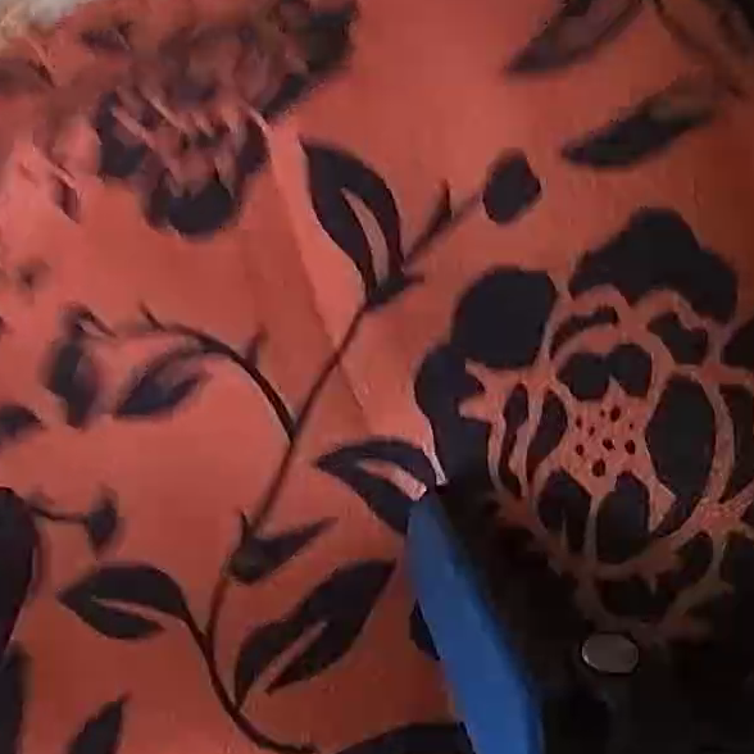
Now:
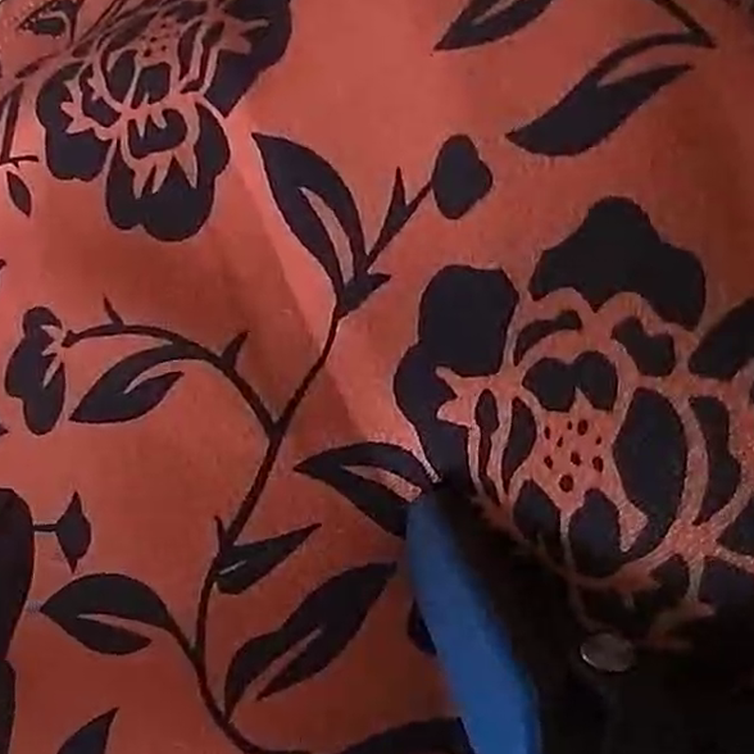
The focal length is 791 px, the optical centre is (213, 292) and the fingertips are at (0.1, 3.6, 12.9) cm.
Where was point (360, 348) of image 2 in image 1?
[384, 346]
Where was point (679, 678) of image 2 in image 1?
[689, 671]
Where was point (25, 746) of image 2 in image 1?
[38, 730]
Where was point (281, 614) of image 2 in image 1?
[289, 606]
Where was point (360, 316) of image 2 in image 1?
[388, 314]
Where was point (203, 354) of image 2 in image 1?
[226, 352]
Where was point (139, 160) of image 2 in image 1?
[182, 168]
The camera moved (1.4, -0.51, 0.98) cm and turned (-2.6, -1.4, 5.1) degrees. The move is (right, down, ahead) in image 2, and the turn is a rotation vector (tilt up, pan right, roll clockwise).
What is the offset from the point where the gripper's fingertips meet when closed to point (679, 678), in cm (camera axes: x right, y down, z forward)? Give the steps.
Match in image 1: (689, 671)
Lens distortion: large, but it mostly cancels out here
Corrected for the turn = (689, 671) rotated by (2.6, 1.4, -5.1) degrees = (736, 589)
Shift in y = 589 − 678 = -89 px
Pixels from centre = 589 − 292 = 297 px
Depth = (focal length × move down − pixels from centre × move ahead) ÷ shift = (791 × (-0.51) − 297 × 0.98) ÷ (-89) = (-403.41 − 291.06) ÷ (-89) = -694.47 ÷ (-89) = 7.8 cm
Right of the camera ≈ 5.9 cm
Down from the camera ≈ 4.9 cm
From the fingertips = (right, down, depth) − fingertips = (5.9, 4.9, 7.8) − (0.1, 3.6, 12.9) = (5.8, 1.3, -5.1) cm
Between the fingers? no
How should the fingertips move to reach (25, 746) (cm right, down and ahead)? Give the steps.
Match in image 1: (38, 730)
Lens distortion: too large to triangulate
Depth ≈ 13.3 cm
Right of the camera ≈ -3.7 cm
Down from the camera ≈ 8.9 cm
From the fingertips = (right, down, depth) − fingertips = (-3.7, 8.9, 13.3) − (0.1, 3.6, 12.9) = (-3.8, 5.3, 0.4) cm
Between the fingers? no
